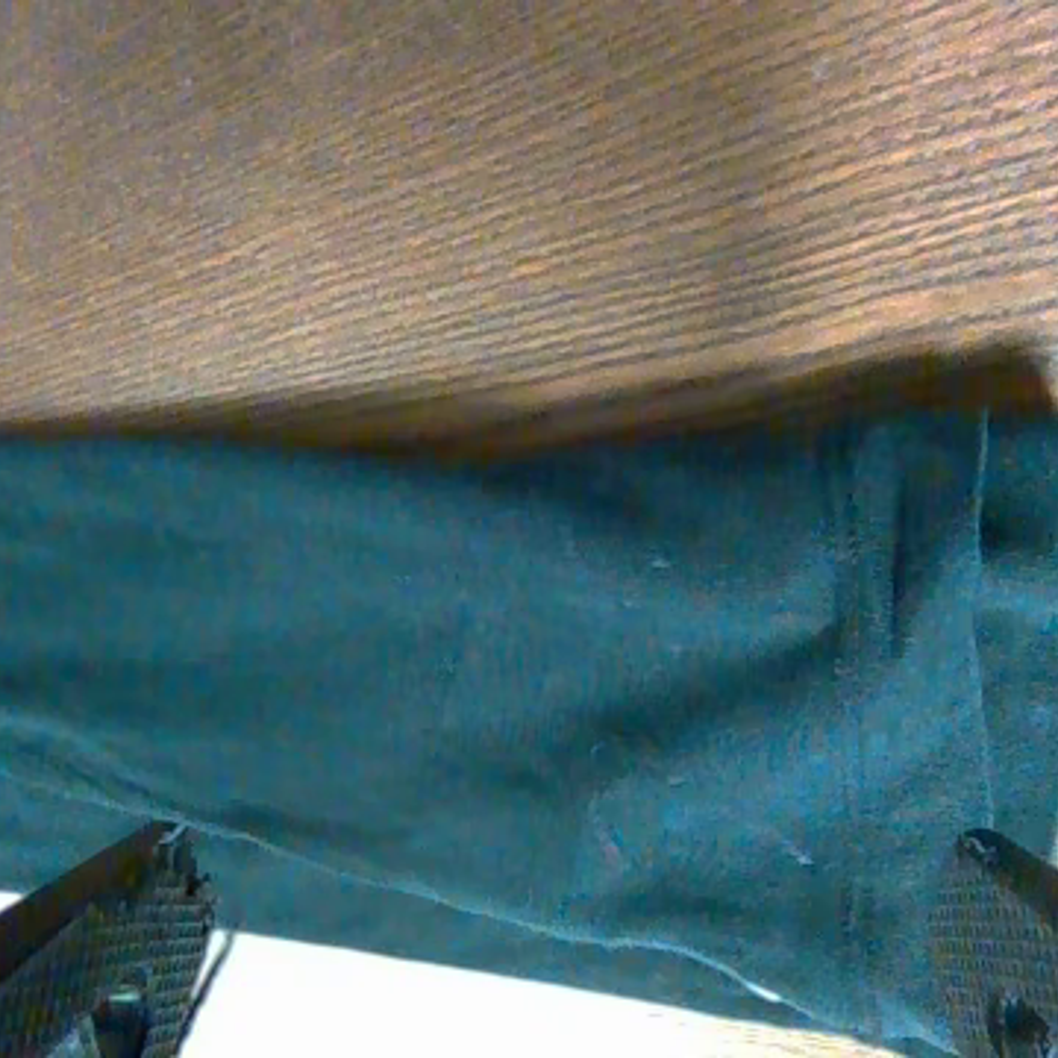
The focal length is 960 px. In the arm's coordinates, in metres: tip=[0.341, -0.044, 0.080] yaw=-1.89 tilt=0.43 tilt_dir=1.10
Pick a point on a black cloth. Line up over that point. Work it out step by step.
Black cloth: at (580, 715)
Spot straight below the gripper: (762, 579)
Offset right in the image: about -0.035 m
Offset up in the image: about -0.037 m
Image right, in the arm's axes = (cos(yaw), sin(yaw)) = (cos(-1.89), sin(-1.89)) = (-0.314, -0.949)
Image up, in the arm's axes = (-sin(yaw), cos(yaw)) = (0.949, -0.314)
Move = offset right * image right + offset up * image up = -0.035 * (-0.314, -0.949) + (-0.037) * (0.949, -0.314) = (-0.024, 0.045) m
New position = tip + move = (0.341, -0.044) + (-0.024, 0.045) = (0.317, 0.001) m
Length of the move = sqrt((-0.024)^2 + 0.045^2) = 0.051 m
Lined up to begin with (within 0.02 m)? 0.051 >= 0.02, so no
